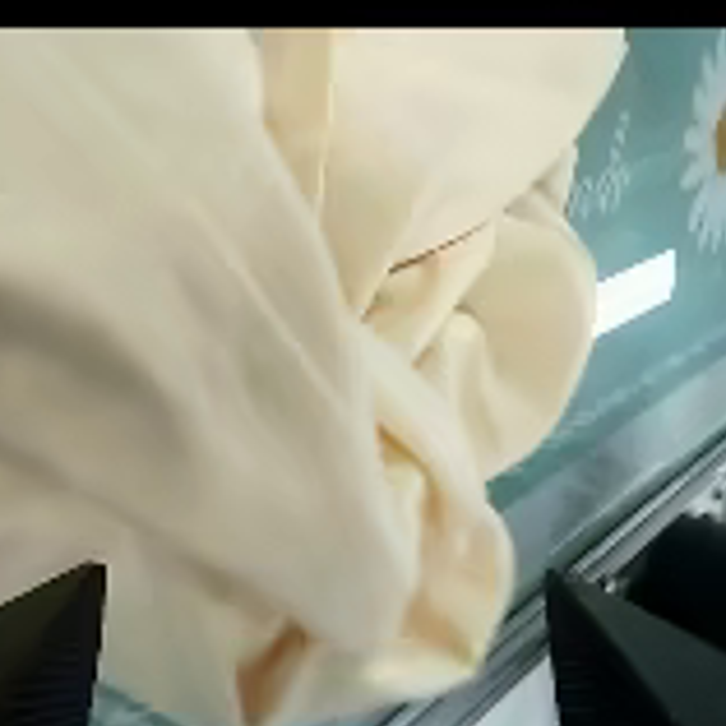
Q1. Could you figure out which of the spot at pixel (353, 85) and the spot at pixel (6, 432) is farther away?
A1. spot at pixel (353, 85)

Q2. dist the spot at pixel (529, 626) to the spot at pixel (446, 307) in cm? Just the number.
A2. 18.4

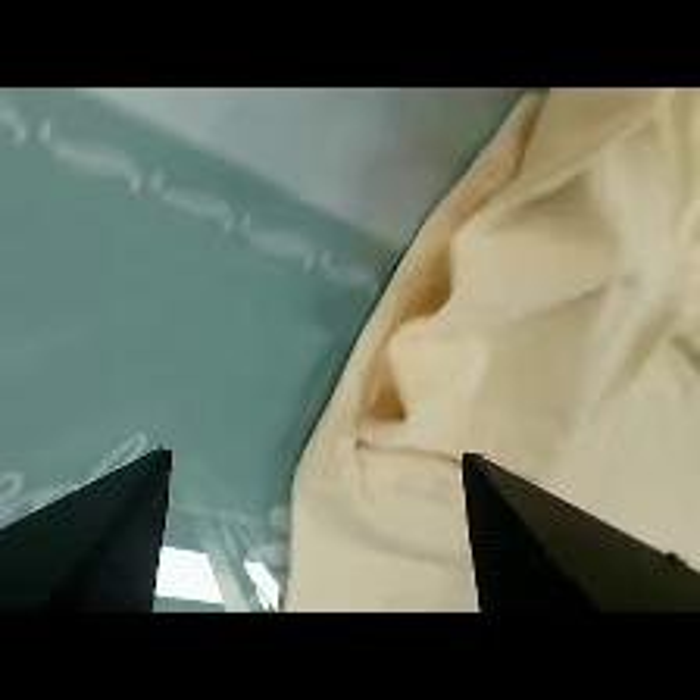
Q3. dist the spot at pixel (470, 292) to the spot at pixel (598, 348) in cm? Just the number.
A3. 10.6

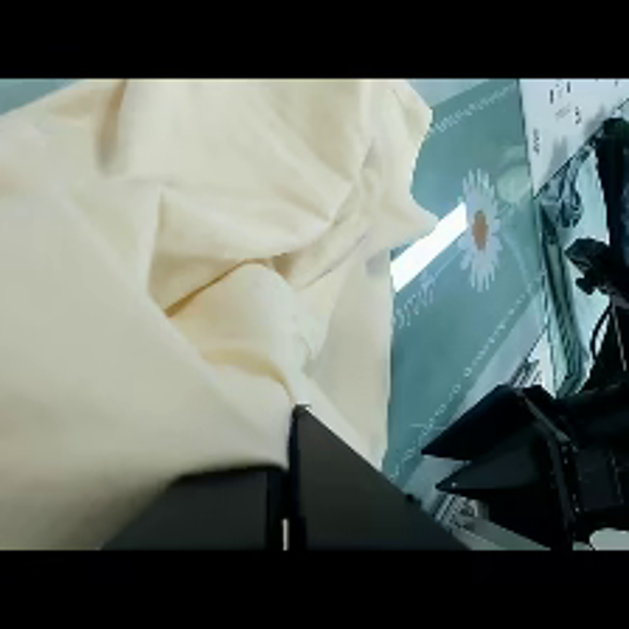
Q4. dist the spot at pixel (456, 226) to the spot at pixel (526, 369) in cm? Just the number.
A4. 25.5

